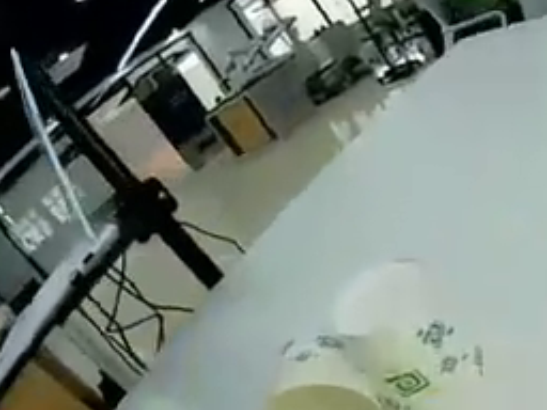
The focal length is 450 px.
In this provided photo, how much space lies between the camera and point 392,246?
1.327 feet

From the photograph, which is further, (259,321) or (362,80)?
(362,80)

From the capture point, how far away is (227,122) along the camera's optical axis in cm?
523.2

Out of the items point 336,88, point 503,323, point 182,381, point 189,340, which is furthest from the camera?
point 336,88

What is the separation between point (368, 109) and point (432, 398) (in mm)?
3928

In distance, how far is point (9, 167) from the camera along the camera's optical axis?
537.1cm

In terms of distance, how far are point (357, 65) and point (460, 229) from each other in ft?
17.130

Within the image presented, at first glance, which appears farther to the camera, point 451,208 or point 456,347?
point 451,208

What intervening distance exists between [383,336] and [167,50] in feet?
20.506

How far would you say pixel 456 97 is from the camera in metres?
0.646

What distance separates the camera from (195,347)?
494 millimetres

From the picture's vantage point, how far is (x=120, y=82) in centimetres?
570.7

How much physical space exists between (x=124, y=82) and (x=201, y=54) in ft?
3.605

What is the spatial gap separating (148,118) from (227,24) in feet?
5.693

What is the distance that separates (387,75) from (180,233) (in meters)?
4.319

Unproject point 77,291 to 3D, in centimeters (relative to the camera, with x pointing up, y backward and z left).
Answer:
(-8.7, -46.1, 22.0)

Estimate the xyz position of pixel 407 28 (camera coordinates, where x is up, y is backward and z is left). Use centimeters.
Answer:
(202.3, -460.3, -139.5)

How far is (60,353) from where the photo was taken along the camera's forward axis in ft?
6.554

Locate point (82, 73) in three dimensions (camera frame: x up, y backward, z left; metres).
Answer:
(1.828, -5.484, 2.579)

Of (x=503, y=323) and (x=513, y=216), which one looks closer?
(x=503, y=323)

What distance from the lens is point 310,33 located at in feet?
18.470

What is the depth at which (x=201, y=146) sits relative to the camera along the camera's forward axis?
601.7cm

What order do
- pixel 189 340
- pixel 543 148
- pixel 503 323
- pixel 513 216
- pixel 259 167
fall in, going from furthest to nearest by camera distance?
pixel 259 167 → pixel 189 340 → pixel 543 148 → pixel 513 216 → pixel 503 323
